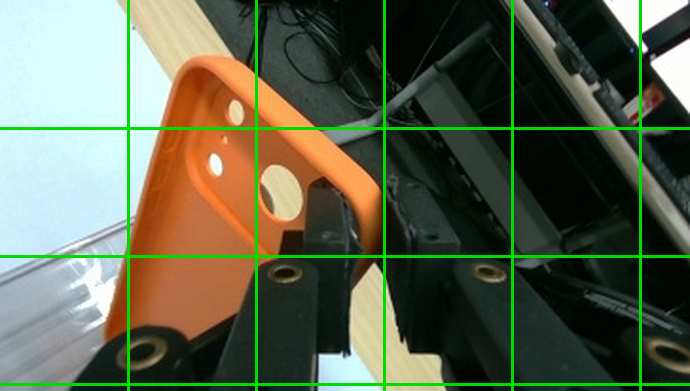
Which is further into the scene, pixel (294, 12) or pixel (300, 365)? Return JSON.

{"result": "pixel (294, 12)"}

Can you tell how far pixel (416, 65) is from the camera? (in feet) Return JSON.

{"result_ft": 5.7}

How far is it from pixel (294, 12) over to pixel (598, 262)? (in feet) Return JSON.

{"result_ft": 5.1}

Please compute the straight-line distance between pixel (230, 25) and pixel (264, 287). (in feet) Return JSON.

{"result_ft": 5.1}

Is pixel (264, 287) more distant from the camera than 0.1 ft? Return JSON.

{"result": true}

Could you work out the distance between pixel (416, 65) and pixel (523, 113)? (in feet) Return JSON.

{"result_ft": 1.5}

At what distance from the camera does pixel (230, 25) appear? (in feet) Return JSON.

{"result_ft": 4.7}

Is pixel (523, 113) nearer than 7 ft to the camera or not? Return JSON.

{"result": true}

